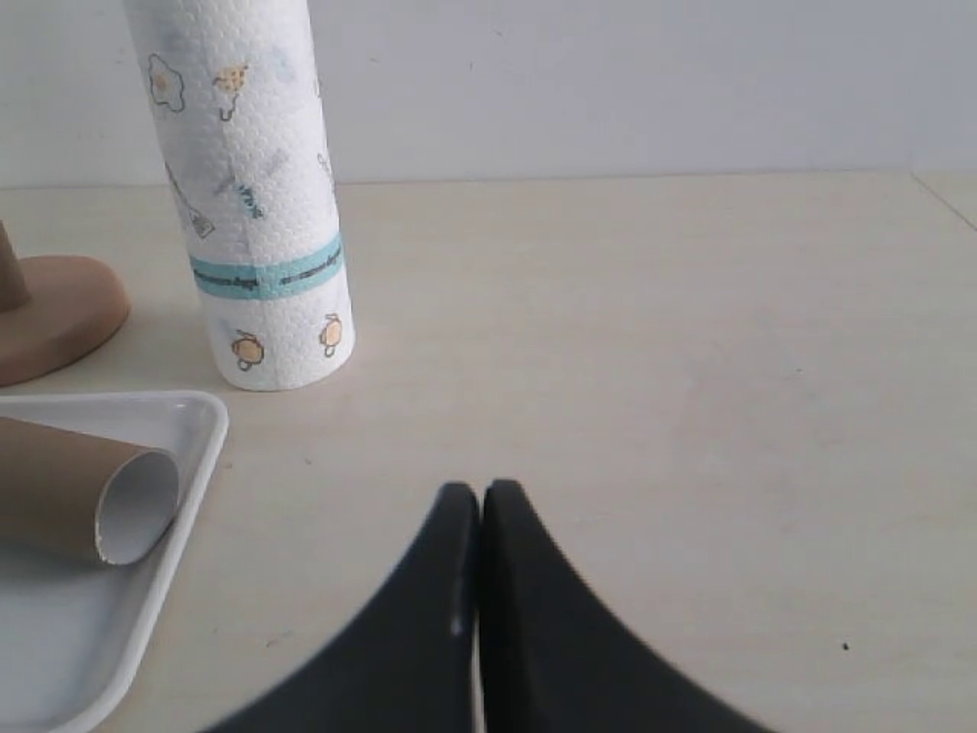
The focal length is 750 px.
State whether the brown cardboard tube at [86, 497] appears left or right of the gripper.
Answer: Pretty sure it's left.
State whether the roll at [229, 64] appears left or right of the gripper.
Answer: Pretty sure it's left.
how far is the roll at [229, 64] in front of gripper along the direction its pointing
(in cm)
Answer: Estimated 25.4 cm.
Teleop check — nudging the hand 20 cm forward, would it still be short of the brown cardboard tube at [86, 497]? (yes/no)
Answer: No.
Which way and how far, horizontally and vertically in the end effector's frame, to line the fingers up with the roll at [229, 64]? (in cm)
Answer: The alignment correction needed for the roll at [229, 64] in gripper coordinates is 10.9 cm to the left and 6.7 cm up.
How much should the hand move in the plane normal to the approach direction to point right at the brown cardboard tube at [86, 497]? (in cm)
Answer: You'd move 15.8 cm to the left and 9.5 cm down.
